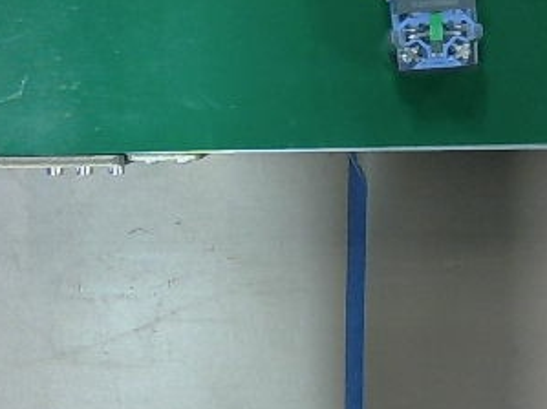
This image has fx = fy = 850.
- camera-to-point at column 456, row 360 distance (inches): 18
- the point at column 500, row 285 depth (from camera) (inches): 18
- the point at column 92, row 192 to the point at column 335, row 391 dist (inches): 7
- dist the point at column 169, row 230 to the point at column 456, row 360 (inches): 7
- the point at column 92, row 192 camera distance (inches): 18
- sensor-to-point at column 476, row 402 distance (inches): 18
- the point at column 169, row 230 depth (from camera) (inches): 18
